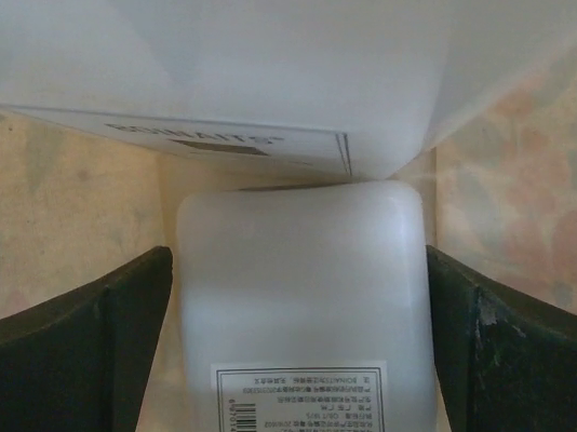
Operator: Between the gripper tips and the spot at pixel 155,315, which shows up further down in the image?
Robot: the spot at pixel 155,315
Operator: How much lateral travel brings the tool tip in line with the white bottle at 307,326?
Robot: 4 millimetres right
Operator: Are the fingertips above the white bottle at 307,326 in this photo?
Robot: yes
